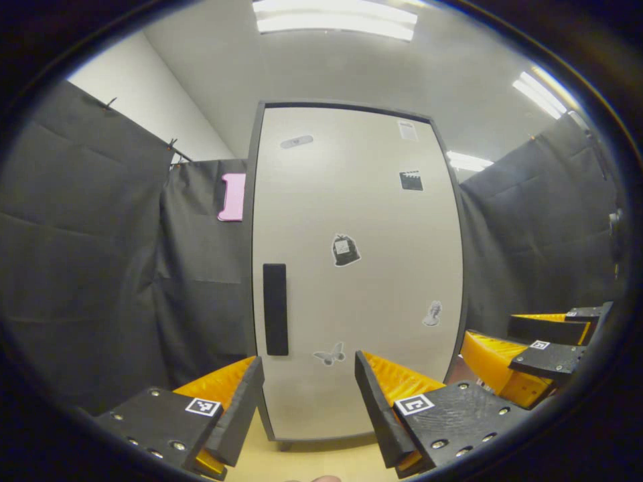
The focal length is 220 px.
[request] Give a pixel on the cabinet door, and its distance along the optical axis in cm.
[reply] (356, 268), 34.9 cm
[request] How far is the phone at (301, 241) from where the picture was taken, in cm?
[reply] Not in the image
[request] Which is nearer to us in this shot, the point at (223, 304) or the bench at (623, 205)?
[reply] Not in frame
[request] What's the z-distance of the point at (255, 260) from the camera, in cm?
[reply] Roughly 32.9 cm
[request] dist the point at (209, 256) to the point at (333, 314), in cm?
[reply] Roughly 85.6 cm
